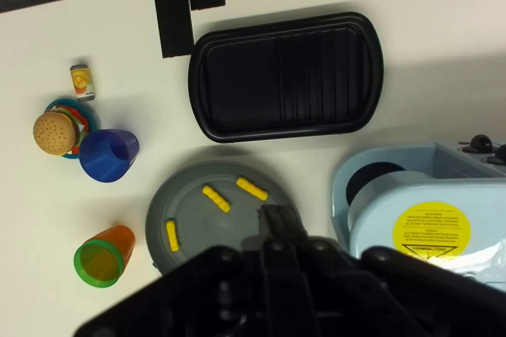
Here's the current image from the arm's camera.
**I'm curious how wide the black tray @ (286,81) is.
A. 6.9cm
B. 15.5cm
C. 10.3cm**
B

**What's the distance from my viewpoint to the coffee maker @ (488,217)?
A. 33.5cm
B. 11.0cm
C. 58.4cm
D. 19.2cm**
A

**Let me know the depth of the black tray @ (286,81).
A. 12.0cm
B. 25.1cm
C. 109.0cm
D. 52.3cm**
D

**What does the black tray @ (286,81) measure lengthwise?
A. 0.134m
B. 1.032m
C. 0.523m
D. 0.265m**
D

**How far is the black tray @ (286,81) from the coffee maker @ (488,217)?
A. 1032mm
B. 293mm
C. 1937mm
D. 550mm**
B

